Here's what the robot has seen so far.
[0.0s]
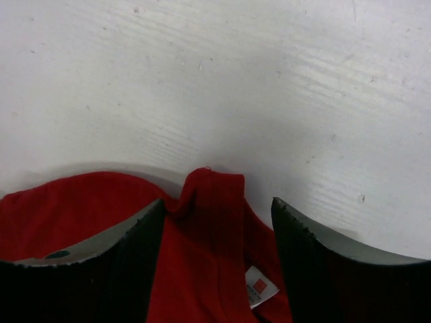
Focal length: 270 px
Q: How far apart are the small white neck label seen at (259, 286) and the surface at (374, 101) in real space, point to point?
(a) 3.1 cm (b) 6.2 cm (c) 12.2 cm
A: (c)
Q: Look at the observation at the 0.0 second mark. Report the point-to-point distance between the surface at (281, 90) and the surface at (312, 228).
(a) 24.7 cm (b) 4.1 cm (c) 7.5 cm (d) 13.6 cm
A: (c)
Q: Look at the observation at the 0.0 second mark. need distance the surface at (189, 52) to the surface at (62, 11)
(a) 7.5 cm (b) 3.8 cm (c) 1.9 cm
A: (a)
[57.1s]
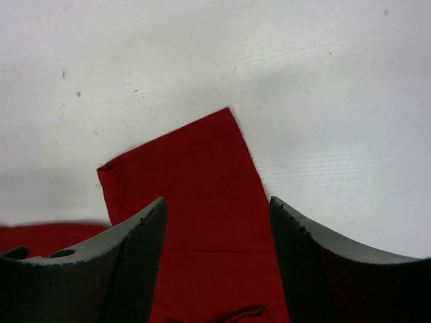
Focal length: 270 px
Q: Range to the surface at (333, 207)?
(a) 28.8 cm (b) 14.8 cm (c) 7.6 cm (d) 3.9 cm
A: (a)
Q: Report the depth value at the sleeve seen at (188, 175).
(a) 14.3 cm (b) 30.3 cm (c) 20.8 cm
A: (b)
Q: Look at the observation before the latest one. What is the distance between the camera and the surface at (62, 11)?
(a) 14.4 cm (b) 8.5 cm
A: (a)
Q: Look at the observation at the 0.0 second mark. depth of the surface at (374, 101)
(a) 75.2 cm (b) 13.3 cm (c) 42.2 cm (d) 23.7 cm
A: (b)
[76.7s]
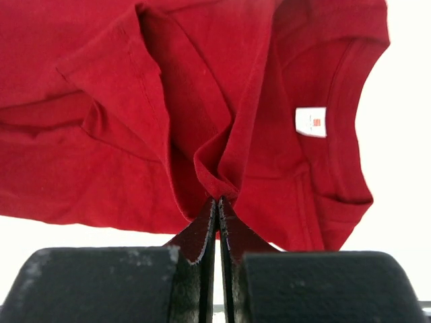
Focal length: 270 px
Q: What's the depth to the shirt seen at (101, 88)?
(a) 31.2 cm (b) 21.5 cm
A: (b)
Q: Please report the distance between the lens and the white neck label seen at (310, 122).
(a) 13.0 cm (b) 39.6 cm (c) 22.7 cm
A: (c)
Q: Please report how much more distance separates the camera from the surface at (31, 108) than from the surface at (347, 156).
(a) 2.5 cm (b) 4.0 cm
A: (b)
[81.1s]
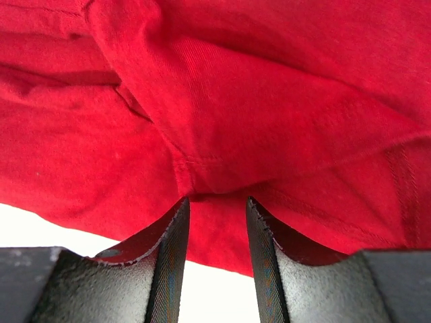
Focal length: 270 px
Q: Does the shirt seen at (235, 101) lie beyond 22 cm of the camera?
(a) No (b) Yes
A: (a)
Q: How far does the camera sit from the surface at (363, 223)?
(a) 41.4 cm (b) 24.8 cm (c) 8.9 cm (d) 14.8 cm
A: (d)
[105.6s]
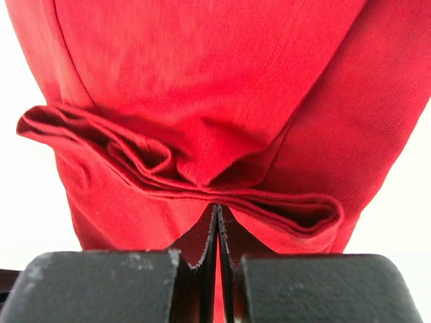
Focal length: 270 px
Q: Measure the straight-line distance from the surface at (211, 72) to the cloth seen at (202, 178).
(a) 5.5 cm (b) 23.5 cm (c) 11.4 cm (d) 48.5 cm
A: (a)
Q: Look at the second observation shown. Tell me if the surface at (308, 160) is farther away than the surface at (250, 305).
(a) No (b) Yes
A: (a)
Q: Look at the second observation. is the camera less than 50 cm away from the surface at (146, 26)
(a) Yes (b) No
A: (a)
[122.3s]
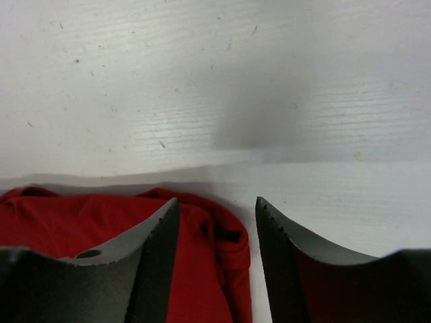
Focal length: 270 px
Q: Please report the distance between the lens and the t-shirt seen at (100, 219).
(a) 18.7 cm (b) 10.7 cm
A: (a)
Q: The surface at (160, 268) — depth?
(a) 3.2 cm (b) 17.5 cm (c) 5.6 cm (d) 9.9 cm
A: (d)
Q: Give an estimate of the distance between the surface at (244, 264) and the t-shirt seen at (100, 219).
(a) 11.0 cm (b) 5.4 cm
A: (a)
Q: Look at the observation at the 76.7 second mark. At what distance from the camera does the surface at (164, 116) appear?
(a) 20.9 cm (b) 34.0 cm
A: (a)
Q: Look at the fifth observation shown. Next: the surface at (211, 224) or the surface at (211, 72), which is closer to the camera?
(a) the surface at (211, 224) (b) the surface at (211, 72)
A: (a)
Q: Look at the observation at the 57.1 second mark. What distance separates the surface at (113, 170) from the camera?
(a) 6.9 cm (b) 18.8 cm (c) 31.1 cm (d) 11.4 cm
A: (c)
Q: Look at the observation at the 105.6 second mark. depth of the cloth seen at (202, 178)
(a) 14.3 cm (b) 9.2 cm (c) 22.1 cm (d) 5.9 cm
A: (a)
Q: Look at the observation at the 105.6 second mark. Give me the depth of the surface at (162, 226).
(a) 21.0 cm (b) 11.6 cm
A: (a)
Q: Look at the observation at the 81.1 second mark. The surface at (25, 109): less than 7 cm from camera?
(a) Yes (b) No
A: (b)
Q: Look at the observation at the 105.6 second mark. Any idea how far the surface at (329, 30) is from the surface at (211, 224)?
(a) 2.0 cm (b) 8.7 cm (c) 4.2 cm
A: (b)
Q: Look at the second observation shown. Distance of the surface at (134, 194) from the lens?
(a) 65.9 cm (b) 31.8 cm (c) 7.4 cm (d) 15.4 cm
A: (b)
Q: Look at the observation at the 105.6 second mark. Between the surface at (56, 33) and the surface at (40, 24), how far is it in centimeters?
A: 1.6 cm
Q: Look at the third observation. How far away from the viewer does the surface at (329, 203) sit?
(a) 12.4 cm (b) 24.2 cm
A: (b)
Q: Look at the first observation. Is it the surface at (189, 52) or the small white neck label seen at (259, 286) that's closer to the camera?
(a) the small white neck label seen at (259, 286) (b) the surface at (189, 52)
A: (b)
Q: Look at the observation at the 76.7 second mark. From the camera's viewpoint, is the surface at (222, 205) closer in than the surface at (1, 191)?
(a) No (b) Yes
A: (b)
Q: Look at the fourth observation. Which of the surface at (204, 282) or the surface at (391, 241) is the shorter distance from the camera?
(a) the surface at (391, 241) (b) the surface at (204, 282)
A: (a)
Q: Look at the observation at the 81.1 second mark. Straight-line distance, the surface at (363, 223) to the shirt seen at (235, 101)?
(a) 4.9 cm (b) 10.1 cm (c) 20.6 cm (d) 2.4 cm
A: (b)
